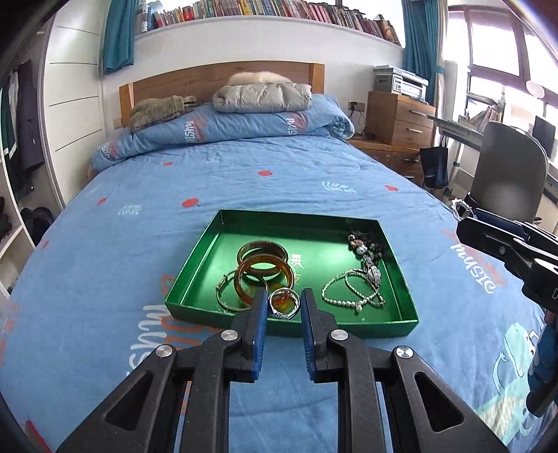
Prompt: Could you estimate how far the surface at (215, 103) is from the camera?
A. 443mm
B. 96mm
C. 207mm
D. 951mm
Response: D

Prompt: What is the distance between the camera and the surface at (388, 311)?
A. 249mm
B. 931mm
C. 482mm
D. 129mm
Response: A

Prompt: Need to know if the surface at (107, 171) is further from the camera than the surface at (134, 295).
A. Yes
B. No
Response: A

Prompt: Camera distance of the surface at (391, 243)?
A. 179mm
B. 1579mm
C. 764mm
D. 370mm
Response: D

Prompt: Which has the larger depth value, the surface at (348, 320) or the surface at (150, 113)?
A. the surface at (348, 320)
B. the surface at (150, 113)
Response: B

